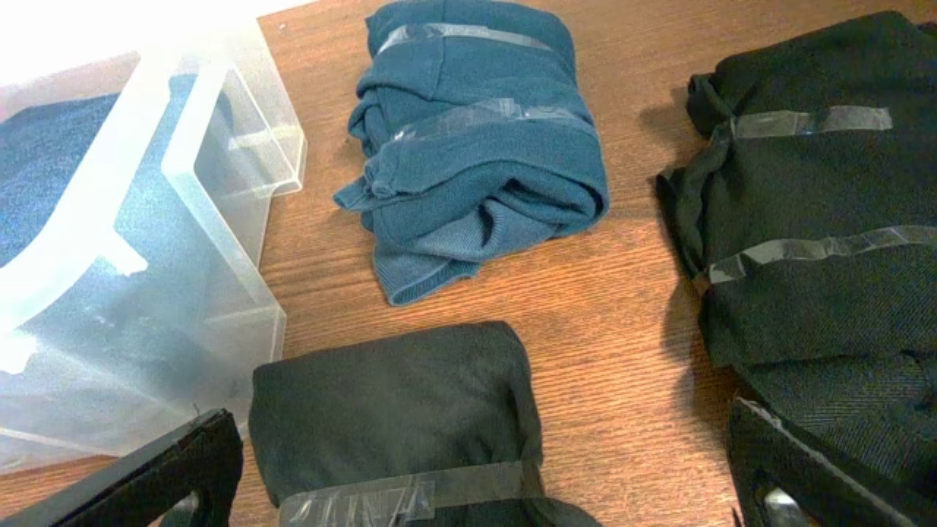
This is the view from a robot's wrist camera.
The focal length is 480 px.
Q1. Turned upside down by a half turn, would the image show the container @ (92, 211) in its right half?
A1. Yes

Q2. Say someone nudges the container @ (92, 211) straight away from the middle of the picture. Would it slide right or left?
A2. Left

